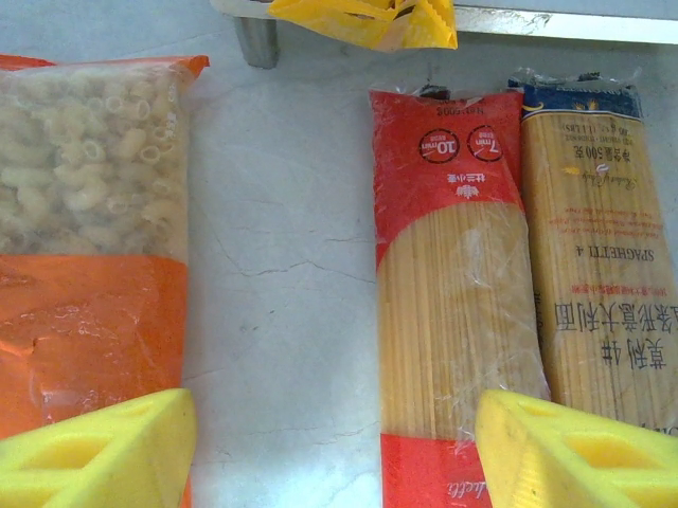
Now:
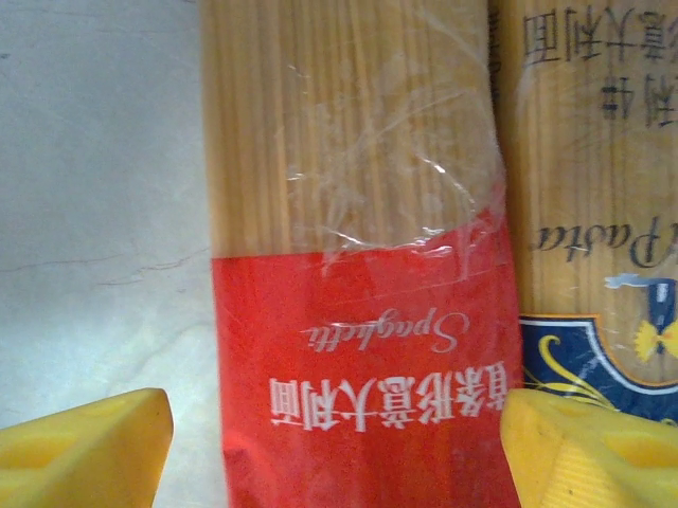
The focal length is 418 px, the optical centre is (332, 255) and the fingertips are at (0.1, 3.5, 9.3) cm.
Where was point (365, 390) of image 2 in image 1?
out of view
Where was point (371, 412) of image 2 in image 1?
out of view
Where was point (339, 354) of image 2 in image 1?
[464, 499]
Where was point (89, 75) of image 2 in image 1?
[313, 321]
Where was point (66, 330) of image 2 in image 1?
[293, 471]
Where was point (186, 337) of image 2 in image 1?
[360, 479]
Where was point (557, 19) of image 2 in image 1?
[573, 308]
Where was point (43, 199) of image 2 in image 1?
[286, 391]
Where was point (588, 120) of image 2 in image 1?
[596, 364]
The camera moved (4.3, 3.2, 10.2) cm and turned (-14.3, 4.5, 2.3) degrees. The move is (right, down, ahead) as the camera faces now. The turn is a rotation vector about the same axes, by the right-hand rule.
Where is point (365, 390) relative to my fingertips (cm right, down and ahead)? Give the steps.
Match in image 1: out of view, so can't triangulate
Depth: about 9.3 cm
Right of the camera = (x - centre x) * depth / focal length = (365 - 332) * 9.3 / 418 = 0.7 cm
Down from the camera = (y - centre y) * depth / focal length = (390 - 255) * 9.3 / 418 = 3.0 cm
Offset = (right, down, depth) - fingertips = (0.7, 3.0, 9.3) - (0.1, 3.5, 9.3) = (0.6, -0.5, 0.0) cm
If I closed now, would that point be between the fingertips? yes
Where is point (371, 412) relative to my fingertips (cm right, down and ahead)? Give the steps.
Match in image 1: out of view, so can't triangulate
Depth: about 9.3 cm
Right of the camera = (x - centre x) * depth / focal length = (371 - 332) * 9.3 / 418 = 0.9 cm
Down from the camera = (y - centre y) * depth / focal length = (412 - 255) * 9.3 / 418 = 3.5 cm
Offset = (right, down, depth) - fingertips = (0.9, 3.5, 9.3) - (0.1, 3.5, 9.3) = (0.8, 0.0, 0.0) cm
If I closed now, would that point be between the fingertips? yes
